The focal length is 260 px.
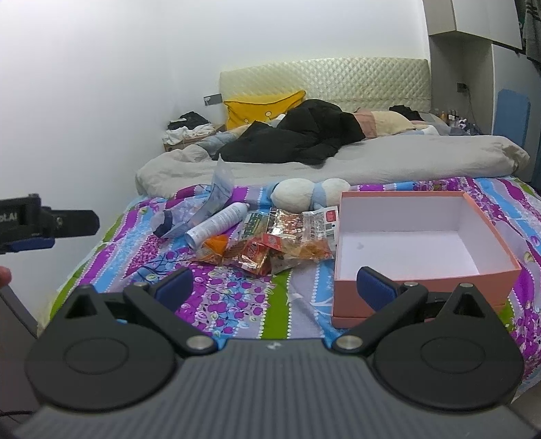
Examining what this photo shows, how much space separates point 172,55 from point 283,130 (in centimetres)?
175.2

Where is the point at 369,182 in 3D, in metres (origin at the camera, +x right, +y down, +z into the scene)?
(0.322, -0.119, 0.781)

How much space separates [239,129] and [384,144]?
0.774 meters

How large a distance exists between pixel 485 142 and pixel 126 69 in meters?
2.182

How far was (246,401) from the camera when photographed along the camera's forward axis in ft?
0.130

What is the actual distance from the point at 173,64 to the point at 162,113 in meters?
0.556

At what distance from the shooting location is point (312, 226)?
2.115 ft

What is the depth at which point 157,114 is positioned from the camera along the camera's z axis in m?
1.817

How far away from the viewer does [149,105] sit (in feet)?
5.561

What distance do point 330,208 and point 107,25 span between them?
5.904 ft

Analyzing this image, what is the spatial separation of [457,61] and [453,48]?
0.123 metres

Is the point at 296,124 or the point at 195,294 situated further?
the point at 296,124

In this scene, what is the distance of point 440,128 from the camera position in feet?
3.785

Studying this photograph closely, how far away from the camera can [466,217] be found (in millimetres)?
486

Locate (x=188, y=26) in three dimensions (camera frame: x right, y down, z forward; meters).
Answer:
(-0.762, -1.753, 1.749)

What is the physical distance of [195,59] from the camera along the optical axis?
191.1 cm

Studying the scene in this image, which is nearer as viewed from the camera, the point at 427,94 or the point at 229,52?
the point at 427,94

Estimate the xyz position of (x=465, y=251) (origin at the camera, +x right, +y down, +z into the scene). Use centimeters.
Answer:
(46.5, 8.4, 47.8)

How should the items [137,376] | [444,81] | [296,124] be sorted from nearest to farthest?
1. [137,376]
2. [296,124]
3. [444,81]

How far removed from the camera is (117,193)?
141.2 centimetres

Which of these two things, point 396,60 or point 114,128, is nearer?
point 114,128

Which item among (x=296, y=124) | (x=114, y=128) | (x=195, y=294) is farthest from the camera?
(x=114, y=128)

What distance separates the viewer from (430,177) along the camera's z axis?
2.446 feet
